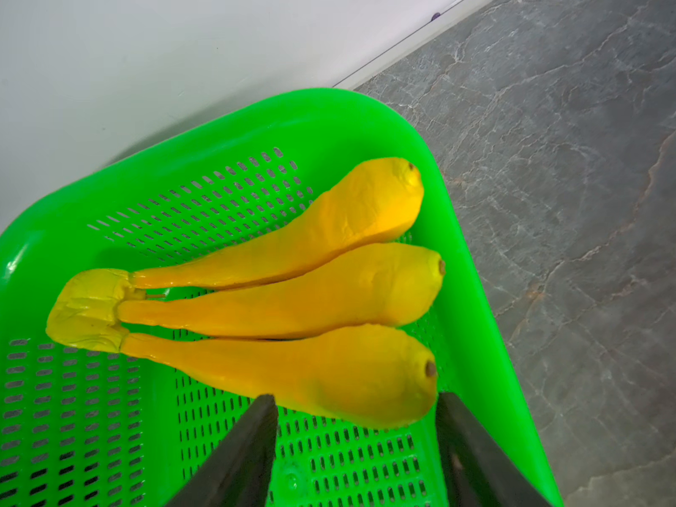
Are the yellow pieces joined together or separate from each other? Joined at one end
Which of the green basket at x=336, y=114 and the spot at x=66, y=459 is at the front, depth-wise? The green basket at x=336, y=114, I think.
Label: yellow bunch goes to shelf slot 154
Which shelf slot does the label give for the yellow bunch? Slot 154
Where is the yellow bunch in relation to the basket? The yellow bunch is inside the green basket.
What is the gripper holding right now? Nothing
